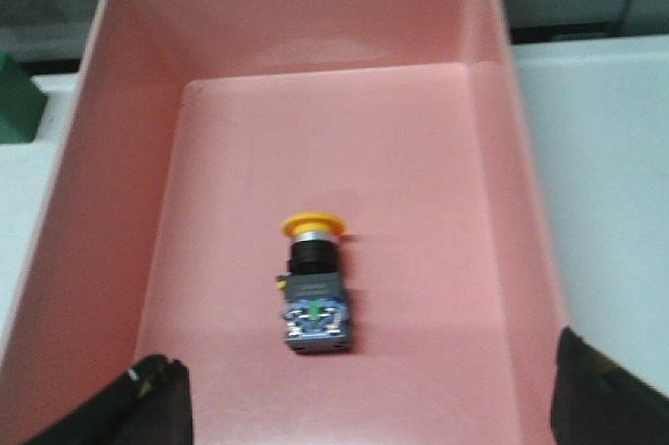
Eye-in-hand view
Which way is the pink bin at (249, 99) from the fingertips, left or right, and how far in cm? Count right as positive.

-8.6

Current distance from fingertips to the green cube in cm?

41.6

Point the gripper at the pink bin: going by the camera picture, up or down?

up

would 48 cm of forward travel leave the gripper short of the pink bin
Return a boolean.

false

